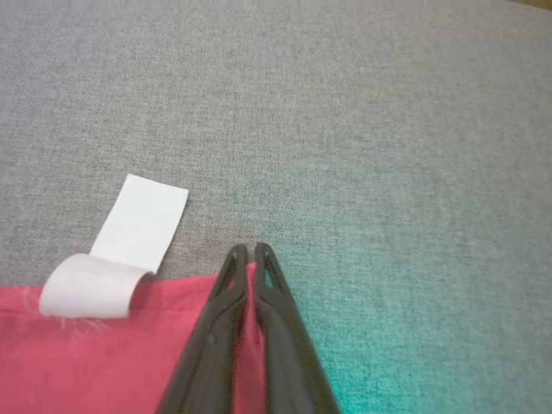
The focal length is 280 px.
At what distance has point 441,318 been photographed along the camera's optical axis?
10.3cm

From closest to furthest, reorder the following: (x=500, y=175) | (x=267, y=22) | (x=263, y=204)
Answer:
(x=263, y=204)
(x=500, y=175)
(x=267, y=22)

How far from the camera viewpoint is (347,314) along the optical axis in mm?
99

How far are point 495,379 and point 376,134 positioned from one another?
3.99 inches

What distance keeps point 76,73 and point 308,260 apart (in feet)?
0.441

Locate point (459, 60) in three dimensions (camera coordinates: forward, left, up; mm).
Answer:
(159, -94, 75)

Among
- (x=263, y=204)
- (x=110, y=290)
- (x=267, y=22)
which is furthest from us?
(x=267, y=22)

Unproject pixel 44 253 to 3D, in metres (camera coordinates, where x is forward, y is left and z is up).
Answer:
(0.091, 0.083, -0.016)

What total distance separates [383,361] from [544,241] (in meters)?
0.085

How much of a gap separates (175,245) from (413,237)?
9.0 centimetres

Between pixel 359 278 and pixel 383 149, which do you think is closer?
pixel 359 278

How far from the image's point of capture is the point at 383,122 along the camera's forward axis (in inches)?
5.22

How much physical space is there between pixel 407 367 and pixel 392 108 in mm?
107

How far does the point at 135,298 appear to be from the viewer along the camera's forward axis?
0.090 metres

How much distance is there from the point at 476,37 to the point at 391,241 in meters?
0.141

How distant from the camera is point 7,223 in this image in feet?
0.307

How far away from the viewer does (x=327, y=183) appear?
116 mm

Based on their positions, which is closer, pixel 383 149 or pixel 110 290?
pixel 110 290

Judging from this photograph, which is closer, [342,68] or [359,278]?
[359,278]

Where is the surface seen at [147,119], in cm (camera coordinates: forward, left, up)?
(11.9, 5.5, 3.7)

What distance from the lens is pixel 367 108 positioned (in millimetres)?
135

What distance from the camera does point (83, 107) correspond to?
118 mm

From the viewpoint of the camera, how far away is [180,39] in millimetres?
142
